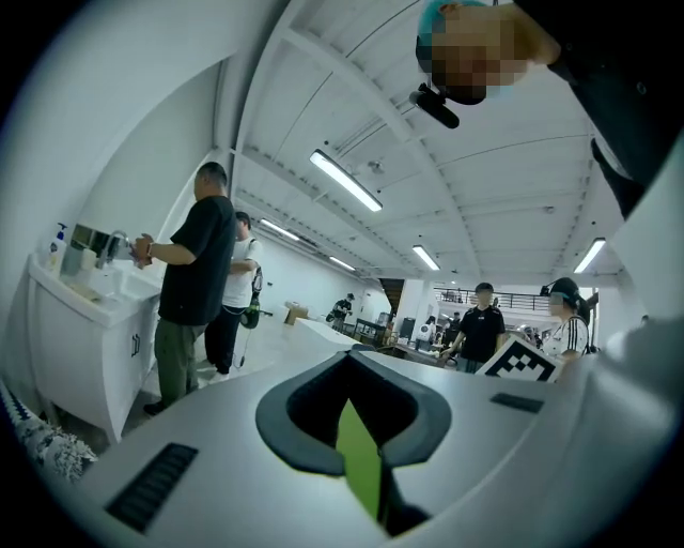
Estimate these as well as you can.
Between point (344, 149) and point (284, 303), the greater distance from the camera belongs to point (284, 303).
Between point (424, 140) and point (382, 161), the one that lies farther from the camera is point (382, 161).
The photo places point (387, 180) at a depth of 2.08m.
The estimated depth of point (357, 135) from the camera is 1.54m.
